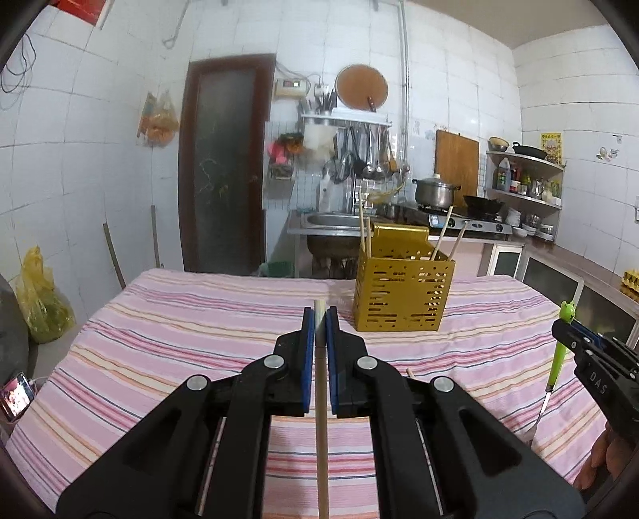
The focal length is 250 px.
From where this photo was taken, how far away is the spot at 471,125? (in cm) Return JSON.
Answer: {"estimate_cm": 152}
Depth reading at the spot at 239,202? (in cm) Return JSON.
Answer: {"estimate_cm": 161}
Estimate the distance that separates the spot at 471,125 and the spot at 185,402. (in cm) Return JSON.
Answer: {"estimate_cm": 223}
I'd like to know which is nearer the camera: the spot at 161,240 or the spot at 185,402. Return JSON.
Answer: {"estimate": "spot at 185,402"}
At what distance from the camera does the spot at 500,122 appear? (in cm) Return JSON.
Answer: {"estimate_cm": 151}
